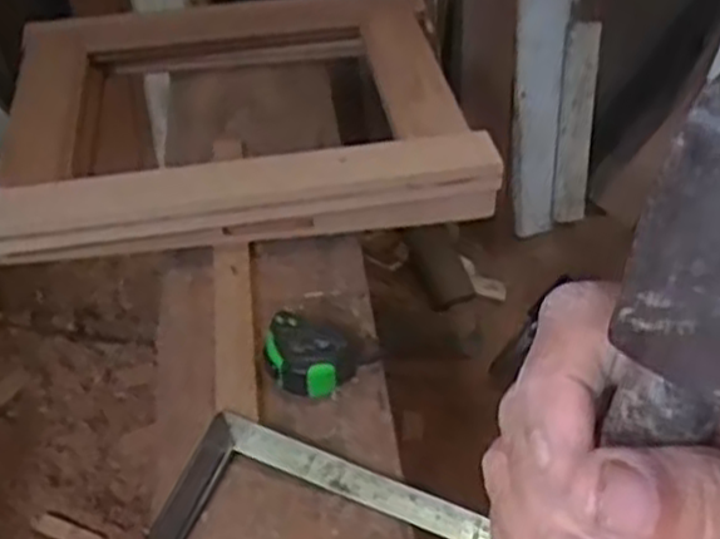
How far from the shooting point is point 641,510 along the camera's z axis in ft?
0.63

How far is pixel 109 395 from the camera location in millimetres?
1447

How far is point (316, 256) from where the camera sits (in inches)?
35.40

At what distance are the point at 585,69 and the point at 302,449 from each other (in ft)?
4.25

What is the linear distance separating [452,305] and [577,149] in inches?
17.83

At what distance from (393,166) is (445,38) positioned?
2.457 feet

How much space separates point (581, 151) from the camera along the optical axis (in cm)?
194.7

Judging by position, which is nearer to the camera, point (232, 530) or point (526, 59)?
point (232, 530)

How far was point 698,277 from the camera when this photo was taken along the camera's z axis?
0.533 ft

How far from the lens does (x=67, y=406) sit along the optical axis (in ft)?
4.66

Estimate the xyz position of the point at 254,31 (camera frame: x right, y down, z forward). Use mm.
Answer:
(-133, -298, 1142)

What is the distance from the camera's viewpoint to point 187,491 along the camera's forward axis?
0.70 meters

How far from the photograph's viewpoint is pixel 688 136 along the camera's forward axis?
150mm

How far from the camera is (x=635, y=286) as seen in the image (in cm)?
17.2

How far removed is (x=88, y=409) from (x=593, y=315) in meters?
1.30

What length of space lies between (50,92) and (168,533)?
502 millimetres

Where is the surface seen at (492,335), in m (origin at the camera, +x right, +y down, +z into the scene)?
(0.255, 0.127, 1.746)

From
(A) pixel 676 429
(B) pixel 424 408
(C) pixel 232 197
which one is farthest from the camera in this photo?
(B) pixel 424 408

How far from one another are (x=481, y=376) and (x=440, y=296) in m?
0.19

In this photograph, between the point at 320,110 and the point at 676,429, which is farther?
the point at 320,110

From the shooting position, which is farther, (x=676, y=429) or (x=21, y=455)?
(x=21, y=455)

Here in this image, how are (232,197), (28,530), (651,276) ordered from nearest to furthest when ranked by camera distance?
(651,276) < (232,197) < (28,530)

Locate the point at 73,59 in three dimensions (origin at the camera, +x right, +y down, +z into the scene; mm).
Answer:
(-315, -231, 1009)
